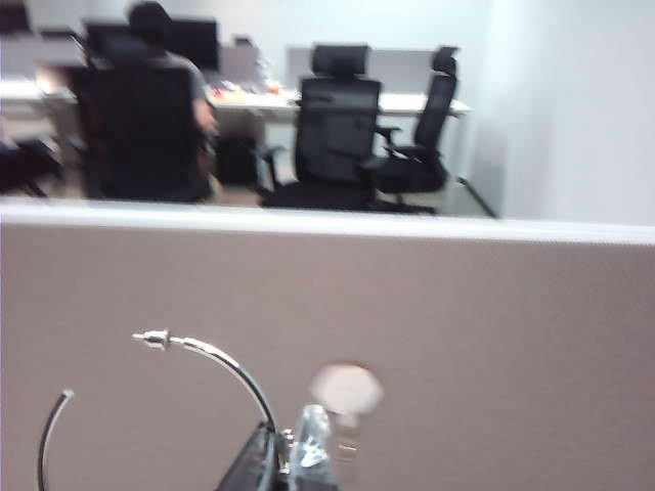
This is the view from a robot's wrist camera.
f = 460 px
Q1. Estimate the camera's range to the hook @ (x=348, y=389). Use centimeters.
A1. 24.2 centimeters

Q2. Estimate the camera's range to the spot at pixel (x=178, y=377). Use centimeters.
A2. 23.8 centimeters

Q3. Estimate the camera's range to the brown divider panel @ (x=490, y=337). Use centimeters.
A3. 22.9 centimeters

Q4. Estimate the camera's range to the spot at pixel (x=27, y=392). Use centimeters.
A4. 24.1 centimeters

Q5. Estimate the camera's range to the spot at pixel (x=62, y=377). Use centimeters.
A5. 23.8 centimeters

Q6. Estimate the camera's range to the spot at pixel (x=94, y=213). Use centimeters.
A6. 22.2 centimeters

